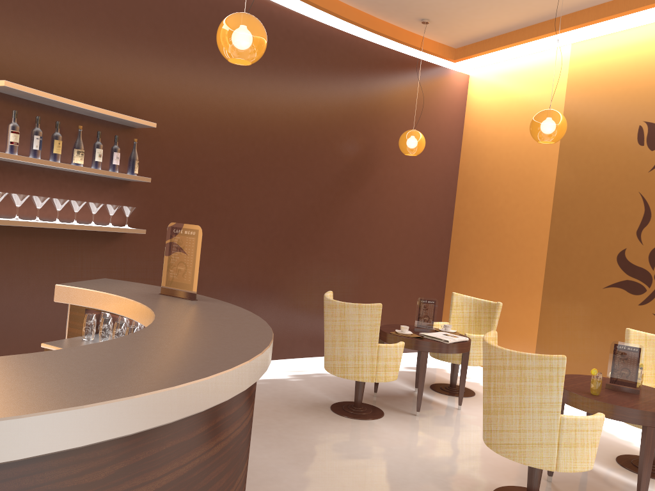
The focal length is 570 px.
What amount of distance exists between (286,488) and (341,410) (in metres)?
1.59

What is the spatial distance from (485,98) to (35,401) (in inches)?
271

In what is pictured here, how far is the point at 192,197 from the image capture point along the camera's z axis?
17.3ft

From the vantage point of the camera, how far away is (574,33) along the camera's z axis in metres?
5.92

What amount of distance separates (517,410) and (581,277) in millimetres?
3115

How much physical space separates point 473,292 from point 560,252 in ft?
4.36

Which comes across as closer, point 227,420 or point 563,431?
point 227,420

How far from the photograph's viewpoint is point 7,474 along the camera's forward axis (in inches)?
49.2

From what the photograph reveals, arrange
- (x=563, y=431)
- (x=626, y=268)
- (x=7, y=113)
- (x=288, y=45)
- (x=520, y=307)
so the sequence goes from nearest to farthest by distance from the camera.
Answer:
(x=563, y=431) < (x=7, y=113) < (x=626, y=268) < (x=288, y=45) < (x=520, y=307)

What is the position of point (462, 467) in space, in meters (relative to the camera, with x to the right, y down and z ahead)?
(0.96, 1.57, 4.01)

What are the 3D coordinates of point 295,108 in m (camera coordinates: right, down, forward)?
(-0.34, -1.46, 6.04)

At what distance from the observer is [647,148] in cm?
539

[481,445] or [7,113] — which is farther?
[481,445]

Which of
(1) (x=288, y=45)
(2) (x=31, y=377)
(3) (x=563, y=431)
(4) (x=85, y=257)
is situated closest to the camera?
(2) (x=31, y=377)

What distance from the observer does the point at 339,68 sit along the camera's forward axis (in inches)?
250

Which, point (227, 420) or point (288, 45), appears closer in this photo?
point (227, 420)

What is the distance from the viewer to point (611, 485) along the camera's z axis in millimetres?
3961

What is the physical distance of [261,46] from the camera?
3303 millimetres

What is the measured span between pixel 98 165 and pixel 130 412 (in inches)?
130

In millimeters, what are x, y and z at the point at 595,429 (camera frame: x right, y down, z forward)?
(1521, 1046, 3215)

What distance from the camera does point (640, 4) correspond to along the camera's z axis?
5.11 m

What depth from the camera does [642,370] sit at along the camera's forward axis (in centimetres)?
404

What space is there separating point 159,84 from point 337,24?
2.44 meters
